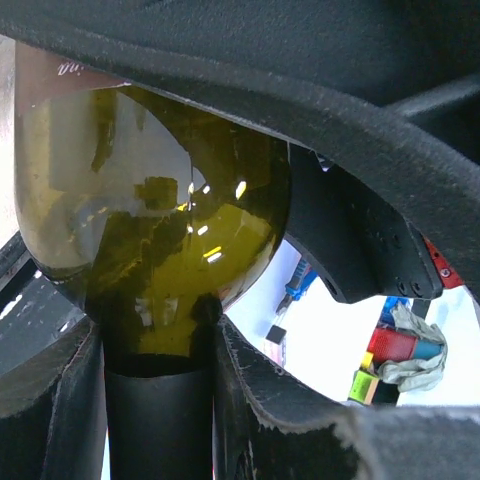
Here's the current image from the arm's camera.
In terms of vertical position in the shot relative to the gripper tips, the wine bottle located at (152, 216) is further up.
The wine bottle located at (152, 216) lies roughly 2.6 in from the fingertips.
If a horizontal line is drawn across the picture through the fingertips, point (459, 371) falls below it.
